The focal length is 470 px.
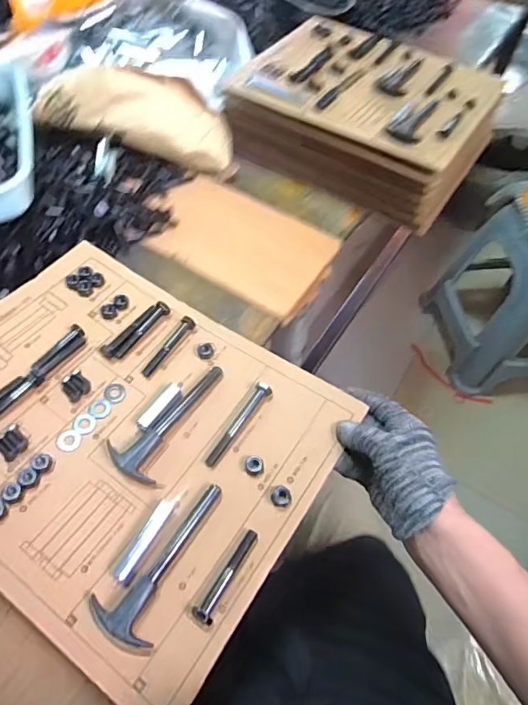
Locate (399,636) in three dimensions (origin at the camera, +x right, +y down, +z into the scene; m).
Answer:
(0.158, 0.333, 0.554)

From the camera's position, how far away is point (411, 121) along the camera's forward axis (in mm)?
699

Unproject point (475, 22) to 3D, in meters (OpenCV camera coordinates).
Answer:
(0.527, -0.827, 1.195)

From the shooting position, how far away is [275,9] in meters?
1.006

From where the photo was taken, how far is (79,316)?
1.602 ft

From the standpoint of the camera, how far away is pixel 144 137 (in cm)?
76.5

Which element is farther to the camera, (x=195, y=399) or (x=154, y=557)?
(x=195, y=399)

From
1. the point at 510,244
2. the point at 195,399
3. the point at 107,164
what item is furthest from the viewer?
the point at 510,244

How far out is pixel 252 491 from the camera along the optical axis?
1.327 ft

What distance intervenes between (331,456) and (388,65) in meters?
0.705

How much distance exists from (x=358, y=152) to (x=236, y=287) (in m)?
0.281

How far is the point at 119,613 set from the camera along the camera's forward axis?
0.337 meters

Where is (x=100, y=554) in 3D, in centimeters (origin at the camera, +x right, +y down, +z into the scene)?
(-13.3, 16.3, 37.2)

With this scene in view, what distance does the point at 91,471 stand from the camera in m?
0.405

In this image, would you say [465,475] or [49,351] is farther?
[465,475]

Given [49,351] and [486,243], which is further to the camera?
[486,243]

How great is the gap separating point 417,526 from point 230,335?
248mm

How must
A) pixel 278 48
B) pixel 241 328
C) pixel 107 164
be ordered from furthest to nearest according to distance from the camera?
pixel 278 48 > pixel 107 164 > pixel 241 328

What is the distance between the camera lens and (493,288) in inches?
60.84

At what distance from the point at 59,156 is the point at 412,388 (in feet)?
4.010

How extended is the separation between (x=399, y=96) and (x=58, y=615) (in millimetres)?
817

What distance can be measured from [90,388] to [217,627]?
0.776ft

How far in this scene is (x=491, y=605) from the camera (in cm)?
35.1
